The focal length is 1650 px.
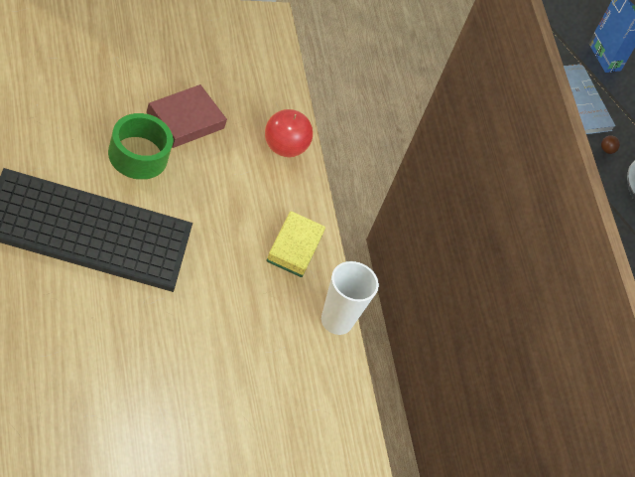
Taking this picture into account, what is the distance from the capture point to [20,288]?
2416 mm

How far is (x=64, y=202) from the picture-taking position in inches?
98.68

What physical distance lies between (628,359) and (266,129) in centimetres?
68.5

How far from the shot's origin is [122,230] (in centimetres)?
250.2

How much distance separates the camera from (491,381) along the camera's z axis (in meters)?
2.917

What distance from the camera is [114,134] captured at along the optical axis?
8.422ft

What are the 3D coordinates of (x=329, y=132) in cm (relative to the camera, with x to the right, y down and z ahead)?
(2.8, -23.9, 373.5)

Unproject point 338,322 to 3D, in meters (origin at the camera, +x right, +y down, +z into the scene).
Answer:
(0.032, 0.126, 2.475)

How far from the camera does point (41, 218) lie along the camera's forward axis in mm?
2478

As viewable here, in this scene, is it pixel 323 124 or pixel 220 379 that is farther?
pixel 323 124

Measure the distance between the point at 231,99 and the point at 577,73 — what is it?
1.210m

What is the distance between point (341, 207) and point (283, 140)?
3.237ft

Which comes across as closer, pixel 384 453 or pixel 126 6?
pixel 384 453

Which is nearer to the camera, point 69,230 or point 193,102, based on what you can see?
point 69,230

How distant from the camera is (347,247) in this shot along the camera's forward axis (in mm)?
3552

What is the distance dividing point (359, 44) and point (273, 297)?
151.9 centimetres

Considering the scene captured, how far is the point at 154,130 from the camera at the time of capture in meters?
2.617
